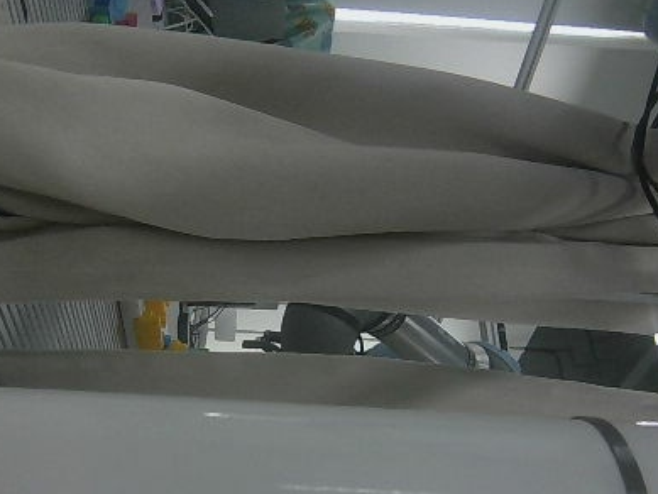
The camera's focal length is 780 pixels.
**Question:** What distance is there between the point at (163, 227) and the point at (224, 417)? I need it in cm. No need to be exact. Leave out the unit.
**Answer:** 35

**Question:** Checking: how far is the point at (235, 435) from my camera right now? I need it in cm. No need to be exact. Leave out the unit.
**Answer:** 29

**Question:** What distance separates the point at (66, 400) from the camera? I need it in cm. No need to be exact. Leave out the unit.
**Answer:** 31

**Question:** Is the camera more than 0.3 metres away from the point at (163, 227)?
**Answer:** Yes

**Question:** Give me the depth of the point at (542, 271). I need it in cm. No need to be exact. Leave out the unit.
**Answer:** 67

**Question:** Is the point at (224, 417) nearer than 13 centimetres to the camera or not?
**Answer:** No

